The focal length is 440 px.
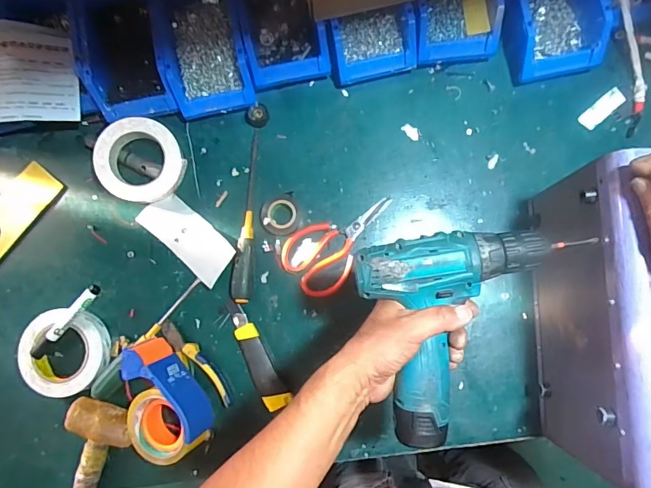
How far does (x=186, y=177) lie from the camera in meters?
0.679

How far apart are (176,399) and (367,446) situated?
0.267 meters

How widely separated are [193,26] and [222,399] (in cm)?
54.0

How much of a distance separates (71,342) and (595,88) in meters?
0.846

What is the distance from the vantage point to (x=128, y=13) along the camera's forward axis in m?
0.640

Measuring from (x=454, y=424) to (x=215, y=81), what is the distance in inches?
23.55

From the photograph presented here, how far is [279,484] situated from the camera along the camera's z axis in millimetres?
351

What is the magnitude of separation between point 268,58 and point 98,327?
46.9 cm

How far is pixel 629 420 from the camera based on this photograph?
0.403 meters

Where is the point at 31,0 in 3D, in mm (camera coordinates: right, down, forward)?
(-443, -367, 666)

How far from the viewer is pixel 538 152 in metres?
0.652

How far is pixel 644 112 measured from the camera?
644 millimetres

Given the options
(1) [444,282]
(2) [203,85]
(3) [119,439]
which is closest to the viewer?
(1) [444,282]

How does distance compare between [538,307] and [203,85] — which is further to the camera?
[203,85]

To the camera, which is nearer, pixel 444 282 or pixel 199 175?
pixel 444 282

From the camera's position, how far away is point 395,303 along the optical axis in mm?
431

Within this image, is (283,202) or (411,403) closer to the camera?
(411,403)

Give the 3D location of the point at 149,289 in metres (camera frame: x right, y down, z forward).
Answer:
(-0.263, 0.067, 0.660)

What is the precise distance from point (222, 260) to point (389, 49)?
394 millimetres

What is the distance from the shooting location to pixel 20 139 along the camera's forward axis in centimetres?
70.6

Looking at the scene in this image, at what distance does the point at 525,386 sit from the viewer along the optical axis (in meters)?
0.614

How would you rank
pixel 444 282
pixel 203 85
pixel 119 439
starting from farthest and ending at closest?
1. pixel 203 85
2. pixel 119 439
3. pixel 444 282

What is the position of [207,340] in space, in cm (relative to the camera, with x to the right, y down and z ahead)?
(-17.3, 14.1, 64.8)
